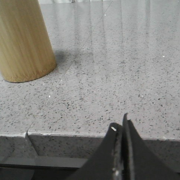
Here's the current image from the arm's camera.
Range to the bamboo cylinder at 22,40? 23.3cm.
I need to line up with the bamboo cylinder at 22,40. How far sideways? Left: 12.4cm.
